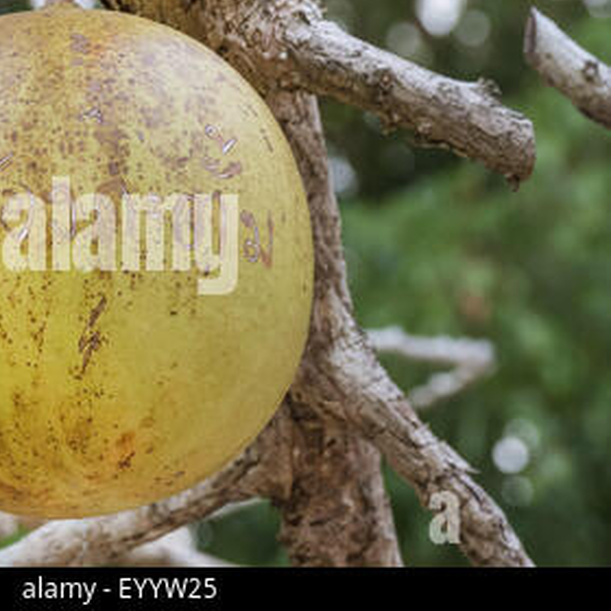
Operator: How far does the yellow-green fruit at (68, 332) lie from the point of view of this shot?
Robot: The yellow-green fruit at (68, 332) sits about 0.770 m away.
